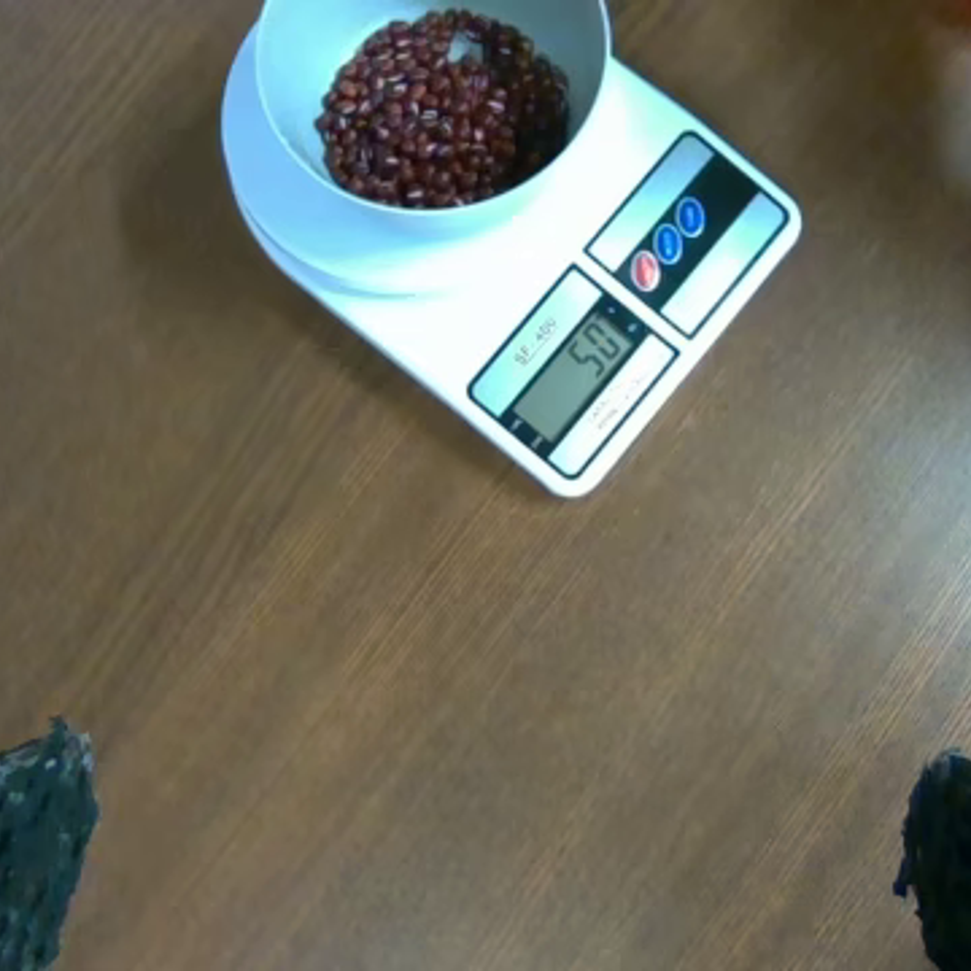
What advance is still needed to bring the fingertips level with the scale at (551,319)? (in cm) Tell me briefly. Estimated 26.6 centimetres.
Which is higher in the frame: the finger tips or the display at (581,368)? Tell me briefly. The display at (581,368) is higher in the frame.
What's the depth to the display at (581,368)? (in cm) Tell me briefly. Estimated at 34.3 centimetres.
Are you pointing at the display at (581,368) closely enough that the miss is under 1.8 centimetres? No
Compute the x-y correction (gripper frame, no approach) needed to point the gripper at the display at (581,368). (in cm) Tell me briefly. Go 2.6 centimetres right and 3.7 centimetres down.
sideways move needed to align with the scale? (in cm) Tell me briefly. Should be 1.5 centimetres right.
